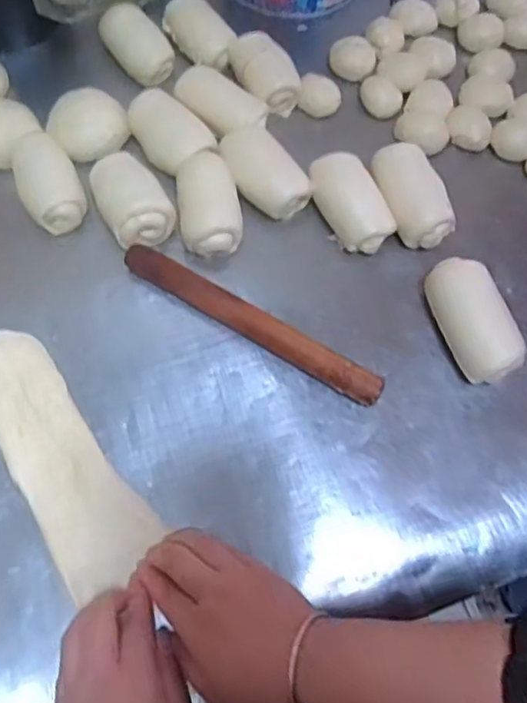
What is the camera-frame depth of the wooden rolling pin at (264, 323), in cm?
52.5
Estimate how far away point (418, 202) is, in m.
0.575
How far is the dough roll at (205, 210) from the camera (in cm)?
57.5
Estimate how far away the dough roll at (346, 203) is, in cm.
58.9
